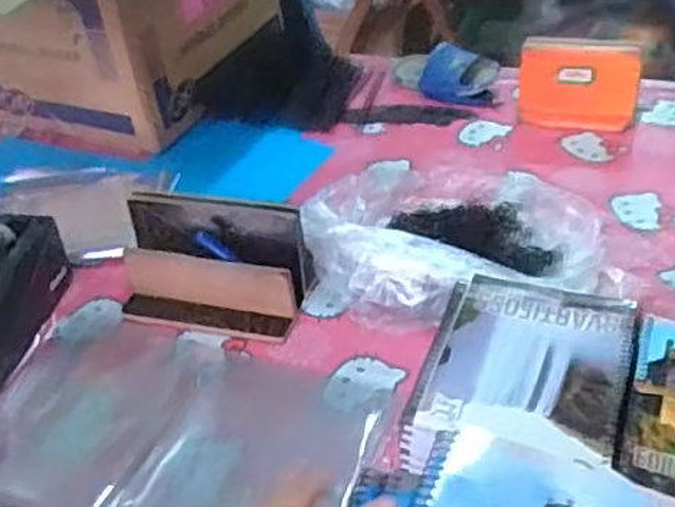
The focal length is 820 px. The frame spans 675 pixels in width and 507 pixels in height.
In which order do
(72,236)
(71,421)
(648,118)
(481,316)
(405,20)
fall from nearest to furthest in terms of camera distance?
(481,316) < (71,421) < (72,236) < (648,118) < (405,20)

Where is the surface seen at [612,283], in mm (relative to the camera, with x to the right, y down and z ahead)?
(293, 31, 887)

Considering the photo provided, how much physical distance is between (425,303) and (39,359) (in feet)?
1.39

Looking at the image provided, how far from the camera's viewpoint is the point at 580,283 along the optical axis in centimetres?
86.8

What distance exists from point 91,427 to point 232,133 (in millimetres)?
603

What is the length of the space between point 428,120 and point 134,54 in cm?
45.0

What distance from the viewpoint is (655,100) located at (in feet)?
4.09

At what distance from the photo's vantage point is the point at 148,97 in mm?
1199

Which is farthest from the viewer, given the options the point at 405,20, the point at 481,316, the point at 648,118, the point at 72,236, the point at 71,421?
the point at 405,20

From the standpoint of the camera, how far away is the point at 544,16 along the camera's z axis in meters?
2.35

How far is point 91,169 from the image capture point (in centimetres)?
121.8

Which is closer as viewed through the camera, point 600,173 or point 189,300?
point 189,300

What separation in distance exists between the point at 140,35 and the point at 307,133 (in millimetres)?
285

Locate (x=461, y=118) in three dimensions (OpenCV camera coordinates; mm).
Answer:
(189, -206, 1259)

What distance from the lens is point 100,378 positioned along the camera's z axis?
0.87 meters

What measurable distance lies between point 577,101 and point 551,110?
38 millimetres

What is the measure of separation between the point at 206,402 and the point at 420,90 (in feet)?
2.28

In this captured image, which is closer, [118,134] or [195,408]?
[195,408]

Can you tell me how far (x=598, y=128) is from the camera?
119.6cm

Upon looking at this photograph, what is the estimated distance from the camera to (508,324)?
0.74 meters

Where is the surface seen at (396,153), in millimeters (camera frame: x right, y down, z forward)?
(85, -145, 1193)

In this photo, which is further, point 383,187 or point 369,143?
point 369,143

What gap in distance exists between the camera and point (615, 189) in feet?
3.58
